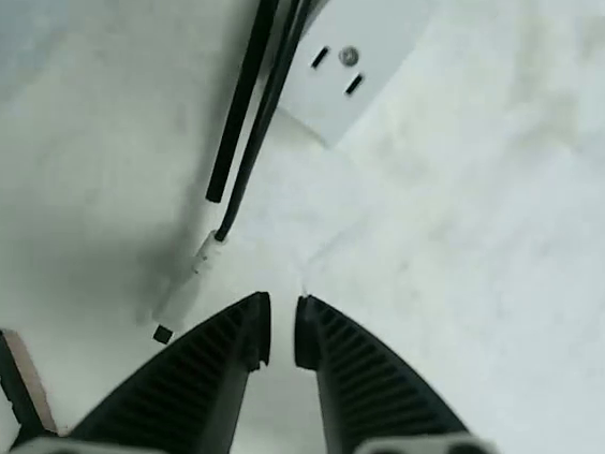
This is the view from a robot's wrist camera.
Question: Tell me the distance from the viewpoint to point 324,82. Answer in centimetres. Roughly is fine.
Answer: 13 centimetres.

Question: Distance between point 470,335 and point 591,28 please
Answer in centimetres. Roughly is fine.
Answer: 12 centimetres.

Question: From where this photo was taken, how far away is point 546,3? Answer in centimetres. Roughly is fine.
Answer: 14 centimetres.

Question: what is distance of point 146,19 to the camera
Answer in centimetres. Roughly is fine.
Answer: 14 centimetres.

